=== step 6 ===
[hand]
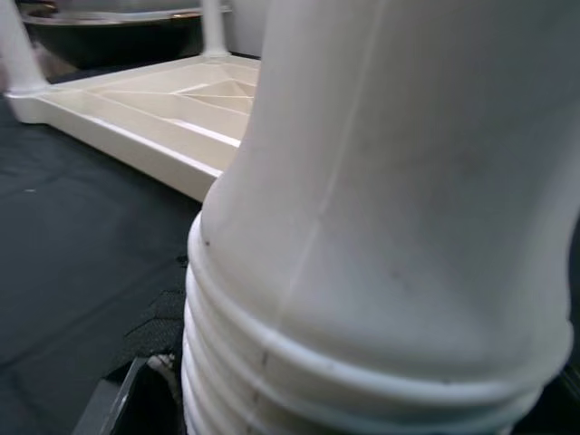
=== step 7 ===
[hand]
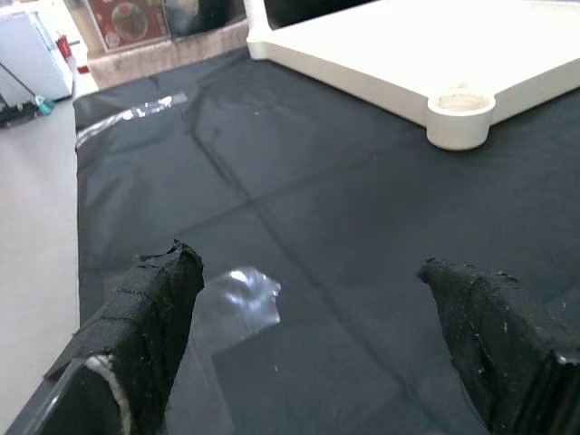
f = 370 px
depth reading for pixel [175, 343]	0.08 m
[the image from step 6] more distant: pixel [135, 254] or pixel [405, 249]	pixel [135, 254]
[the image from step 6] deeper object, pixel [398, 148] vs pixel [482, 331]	pixel [398, 148]
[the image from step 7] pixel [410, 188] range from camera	0.32 m
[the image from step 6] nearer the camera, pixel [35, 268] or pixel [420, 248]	pixel [420, 248]
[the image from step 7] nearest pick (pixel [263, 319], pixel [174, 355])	pixel [174, 355]
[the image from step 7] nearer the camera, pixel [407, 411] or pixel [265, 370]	pixel [407, 411]
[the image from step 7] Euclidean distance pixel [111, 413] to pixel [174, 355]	0.02 m
